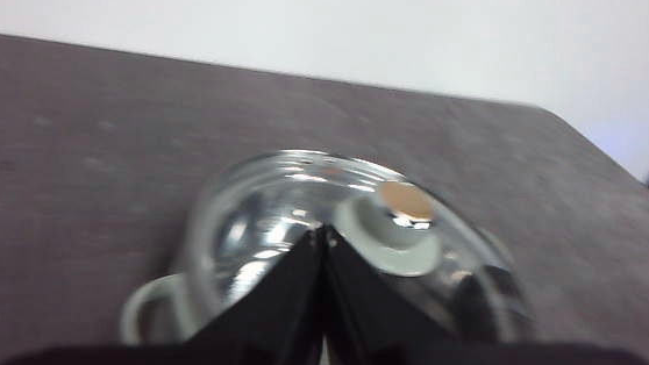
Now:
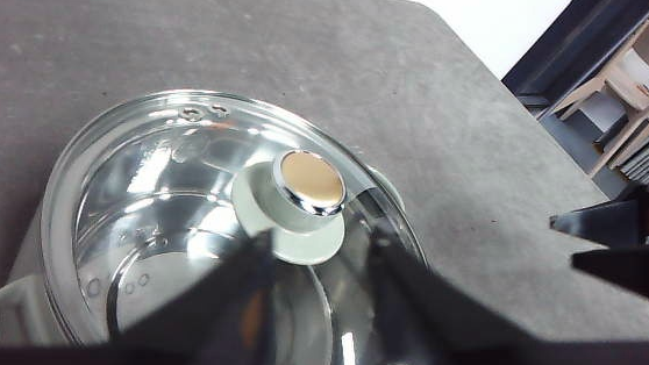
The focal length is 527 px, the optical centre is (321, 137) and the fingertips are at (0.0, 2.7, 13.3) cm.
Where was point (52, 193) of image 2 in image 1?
[195, 216]
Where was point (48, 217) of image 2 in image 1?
[193, 232]
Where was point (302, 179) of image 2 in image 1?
[396, 200]
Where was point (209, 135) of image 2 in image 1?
[321, 187]
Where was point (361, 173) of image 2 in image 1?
[460, 223]
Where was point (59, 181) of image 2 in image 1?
[202, 210]
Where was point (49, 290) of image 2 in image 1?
[191, 280]
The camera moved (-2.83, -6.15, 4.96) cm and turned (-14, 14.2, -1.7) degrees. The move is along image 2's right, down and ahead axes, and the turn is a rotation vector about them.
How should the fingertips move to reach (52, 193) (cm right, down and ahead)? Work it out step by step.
Match in image 1: (195, 216)
Lens distortion: small
With the camera's turn undone = (195, 216) rotated by (14, -14.2, 1.7) degrees = (45, 81)
Disparity in y = 81 − 193 = -112 px
Pixels from centre = 81 − 137 = -56 px
Depth = (focal length × move down − pixels from centre × move ahead) / disparity = (527 × (-6.15) − (-56) × 4.96) / (-112) = (-3241.05 − (-277.76)) / (-112) = -2963.29 / (-112) = 26.5 cm
Right of the camera = (x − centre x) × depth / focal length = (52 − 321) × 26.5 / 527 = -13.5 cm
Down from the camera = (y − centre y) × depth / focal length = (193 − 137) × 26.5 / 527 = 2.8 cm
Offset = (right, down, depth) − fingertips = (-13.5, 2.8, 26.5) − (0.0, 2.7, 13.3) = (-13.5, 0.1, 13.2) cm
Would the fingertips close on that exact spot? no
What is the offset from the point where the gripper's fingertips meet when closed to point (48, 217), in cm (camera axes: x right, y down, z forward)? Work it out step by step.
Match in image 1: (193, 232)
Lens distortion: small
With the camera's turn undone = (193, 232) rotated by (14, -14.2, 1.7) degrees = (44, 98)
Disparity in y = 98 − 217 = -119 px
Pixels from centre = 98 − 137 = -39 px
Depth = (focal length × move down − pixels from centre × move ahead) / disparity = (527 × (-6.15) − (-39) × 4.96) / (-119) = (-3241.05 − (-193.44)) / (-119) = -3047.61 / (-119) = 25.6 cm
Right of the camera = (x − centre x) × depth / focal length = (48 − 321) × 25.6 / 527 = -13.3 cm
Down from the camera = (y − centre y) × depth / focal length = (217 − 137) × 25.6 / 527 = 3.9 cm
Offset = (right, down, depth) − fingertips = (-13.3, 3.9, 25.6) − (0.0, 2.7, 13.3) = (-13.3, 1.2, 12.3) cm
Would the fingertips close on that exact spot? no
